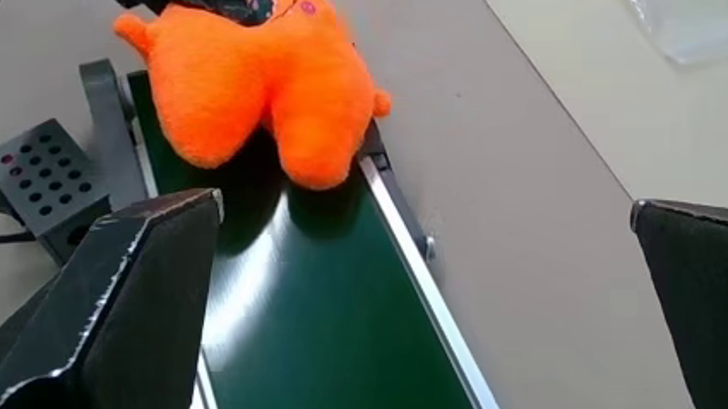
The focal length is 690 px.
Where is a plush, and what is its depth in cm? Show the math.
Position in the image: (290, 76)
Edges: (205, 10), (333, 186)
Size in the image = √((333 − 205)² + (186 − 10)²) = 218 px
True size ≈ 8.2 cm
Depth = focal length × true size / size in the image = 690 × 8.2 / 218 = 26.0 cm
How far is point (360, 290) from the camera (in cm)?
23.9
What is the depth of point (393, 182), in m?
0.268
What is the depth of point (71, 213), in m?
0.285
